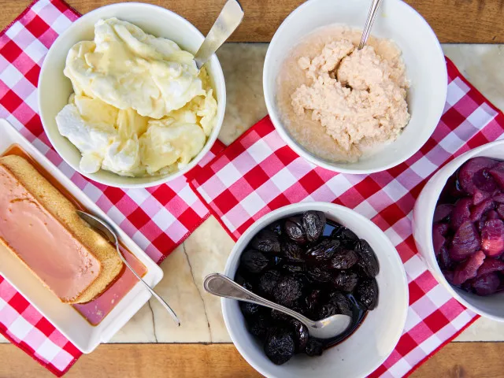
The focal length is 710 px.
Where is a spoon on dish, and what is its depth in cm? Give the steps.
Location: (246, 295)
Endpoints: (203, 281), (343, 331)
Size in pixels = √((343 − 203)² + (331 − 281)²) = 149 px
Real size ≈ 16.2 cm
Depth = focal length × real size ÷ size in pixels = 710 × 16.2 ÷ 149 = 77.2 cm
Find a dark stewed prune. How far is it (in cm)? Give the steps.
Location: (279, 346)
Endpoints: (279, 327), (279, 364)
Size in pixels = 364 − 327 = 37 px
Real size ≈ 4.0 cm
Depth = focal length × real size ÷ size in pixels = 710 × 4.0 ÷ 37 = 76.8 cm
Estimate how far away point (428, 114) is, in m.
0.806
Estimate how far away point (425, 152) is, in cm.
87.1
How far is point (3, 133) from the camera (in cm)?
87.0
